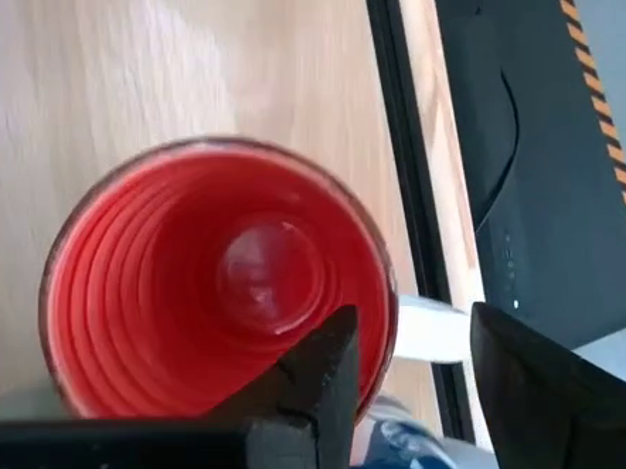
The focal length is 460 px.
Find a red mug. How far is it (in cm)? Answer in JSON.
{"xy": [163, 298], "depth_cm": 15.4}
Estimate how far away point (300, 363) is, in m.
0.074
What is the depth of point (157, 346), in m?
0.146
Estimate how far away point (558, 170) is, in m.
1.080
